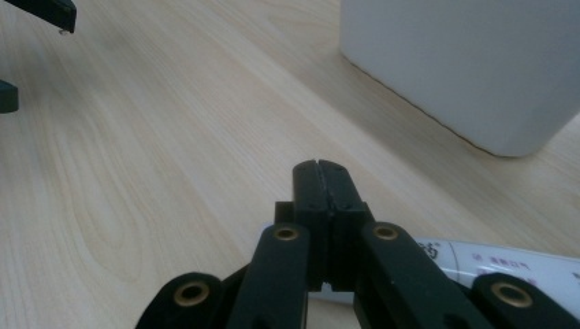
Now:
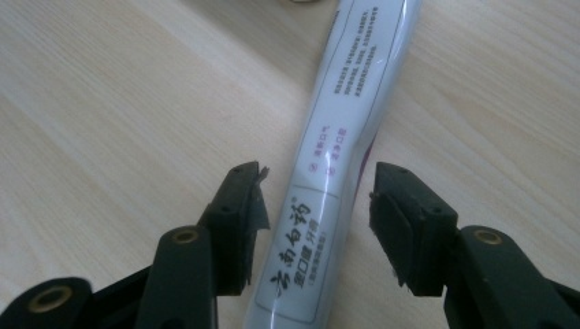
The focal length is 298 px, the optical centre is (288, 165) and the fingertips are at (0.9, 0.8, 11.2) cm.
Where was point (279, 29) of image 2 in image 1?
[475, 178]
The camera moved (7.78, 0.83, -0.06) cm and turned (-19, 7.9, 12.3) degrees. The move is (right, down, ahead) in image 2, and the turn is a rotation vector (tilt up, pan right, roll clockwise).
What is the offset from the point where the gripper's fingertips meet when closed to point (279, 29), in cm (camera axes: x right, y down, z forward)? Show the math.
Same point in image 1: (475, 178)
Lens distortion: small
With the camera's turn undone = (475, 178) rotated by (19, -7.9, -12.3) degrees = (419, 44)
Parallax in x = 419 - 279 = 140 px
Pixels from centre = 419 - 288 = 131 px
Depth = (focal length * move right - pixels from centre * move ahead) / parallax = (298 * 7.78 - 131 * (-0.06)) / 140 = (2318.44 - (-7.86)) / 140 = 2326.3 / 140 = 16.6 cm
Right of the camera = (x - centre x) * depth / focal length = (279 - 288) * 16.6 / 298 = -0.5 cm
Down from the camera = (y - centre y) * depth / focal length = (29 - 165) * 16.6 / 298 = -7.6 cm
From the fingertips = (right, down, depth) - fingertips = (-0.5, -7.6, 16.6) - (0.9, 0.8, 11.2) = (-1.4, -8.4, 5.4) cm
Between the fingers? no
